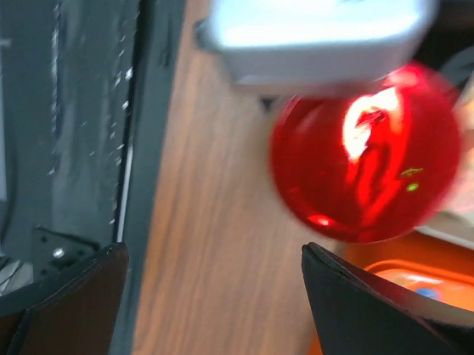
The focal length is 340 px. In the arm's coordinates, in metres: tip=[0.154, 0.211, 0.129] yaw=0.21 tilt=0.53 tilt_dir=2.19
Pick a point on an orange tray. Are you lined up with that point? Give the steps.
Orange tray: pixel (434, 267)
Where the gripper would land: (249, 172)
Error right in the picture ≈ 0.122 m
Error up in the picture ≈ -0.034 m
Picture right, in the arm's axes = (cos(yaw), sin(yaw)) = (cos(0.21), sin(0.21)) = (0.978, 0.208)
Picture up, in the arm's axes = (-sin(yaw), cos(yaw)) = (-0.208, 0.978)
Move = error right * picture right + error up * picture up = 0.122 * (0.978, 0.208) + (-0.034) * (-0.208, 0.978) = (0.126, -0.008) m
Goal = tip + move = (0.154, 0.211) + (0.126, -0.008) = (0.280, 0.203) m
Distance to move = sqrt(0.126^2 + (-0.008)^2) = 0.126 m
Lined up (within 0.02 m)? 0.126 >= 0.02, so no
